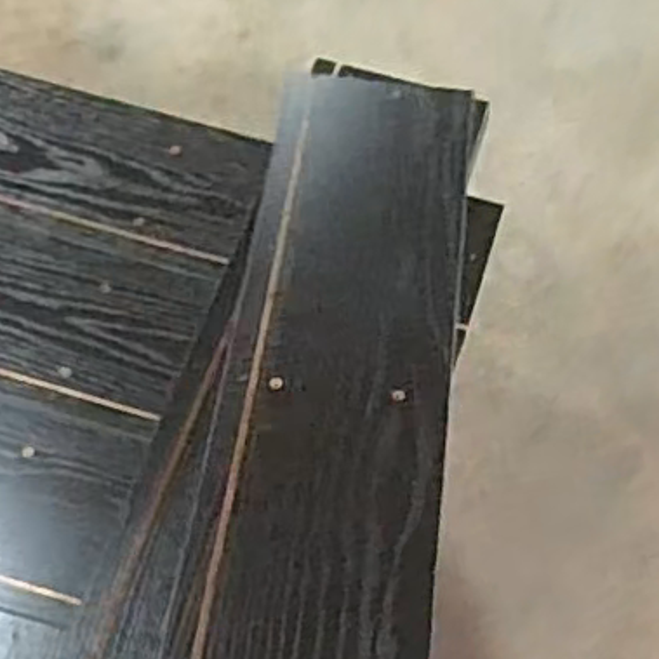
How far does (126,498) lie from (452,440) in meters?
0.691

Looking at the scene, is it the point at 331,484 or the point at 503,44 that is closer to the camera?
the point at 331,484

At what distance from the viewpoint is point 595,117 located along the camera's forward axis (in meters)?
1.653

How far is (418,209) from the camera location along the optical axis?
0.842 meters

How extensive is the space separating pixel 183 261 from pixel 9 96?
26.4 cm

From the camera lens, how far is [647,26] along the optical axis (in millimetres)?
1688

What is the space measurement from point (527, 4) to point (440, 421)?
1.233 metres

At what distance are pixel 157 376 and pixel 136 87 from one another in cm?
106.8

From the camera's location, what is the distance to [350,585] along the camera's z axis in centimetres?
65.1

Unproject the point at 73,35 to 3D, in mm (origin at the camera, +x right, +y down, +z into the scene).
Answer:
(-451, -519, 1846)

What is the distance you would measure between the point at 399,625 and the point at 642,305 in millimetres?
1018

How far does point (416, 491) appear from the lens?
68.9 cm

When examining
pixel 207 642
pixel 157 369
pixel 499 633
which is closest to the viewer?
pixel 207 642

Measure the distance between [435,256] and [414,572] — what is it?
275 millimetres

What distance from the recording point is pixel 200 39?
1.869 m

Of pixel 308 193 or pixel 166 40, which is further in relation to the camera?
pixel 166 40

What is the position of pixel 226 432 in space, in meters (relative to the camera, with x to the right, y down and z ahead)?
(-0.075, 0.076, 0.729)

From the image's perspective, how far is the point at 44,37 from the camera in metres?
1.842

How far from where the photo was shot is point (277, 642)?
2.067ft

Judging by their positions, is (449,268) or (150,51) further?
(150,51)

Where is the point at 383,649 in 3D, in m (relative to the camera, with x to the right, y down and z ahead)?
(0.035, 0.207, 0.624)

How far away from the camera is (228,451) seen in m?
0.717

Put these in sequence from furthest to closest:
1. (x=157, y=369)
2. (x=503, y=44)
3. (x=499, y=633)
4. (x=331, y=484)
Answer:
1. (x=503, y=44)
2. (x=499, y=633)
3. (x=157, y=369)
4. (x=331, y=484)
